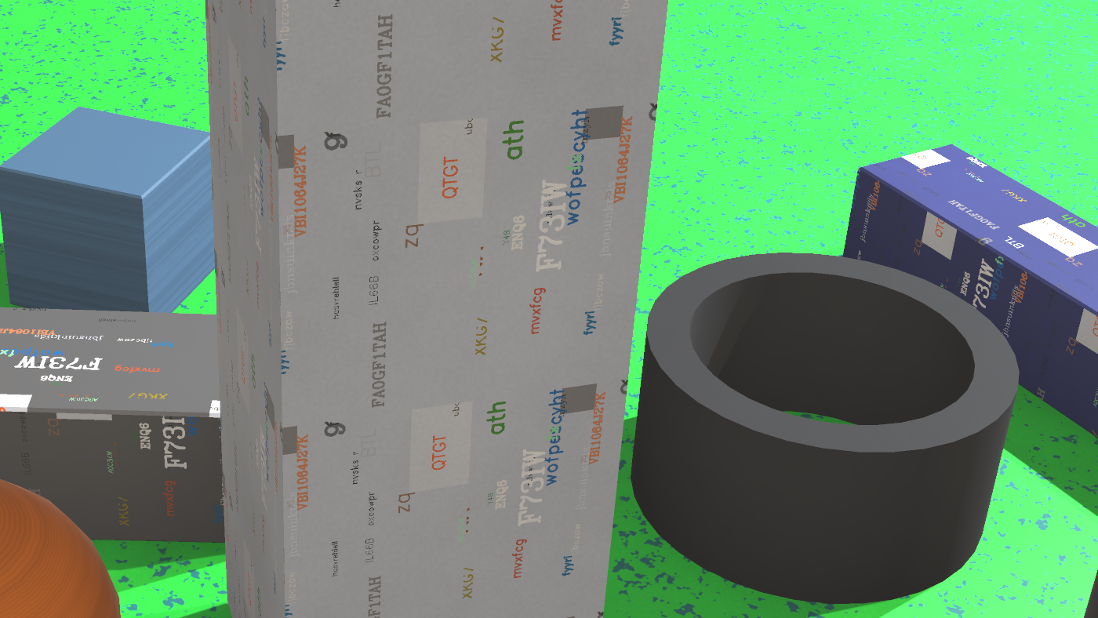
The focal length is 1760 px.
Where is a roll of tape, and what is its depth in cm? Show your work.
Pixel: (808, 475)
Opposite edges: (637, 408), (1002, 448)
Span in pixels = sqrt((1002 - 637)**2 + (448 - 408)**2) = 367 px
Real span ~ 9.5 cm
Distance = focal length * real span / span in pixels = 1760 * 9.5 / 367 = 45.6 cm
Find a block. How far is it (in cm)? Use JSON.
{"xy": [108, 215], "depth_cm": 52.2}
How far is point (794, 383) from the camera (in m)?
0.523
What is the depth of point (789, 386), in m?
0.523
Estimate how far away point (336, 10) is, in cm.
29.0
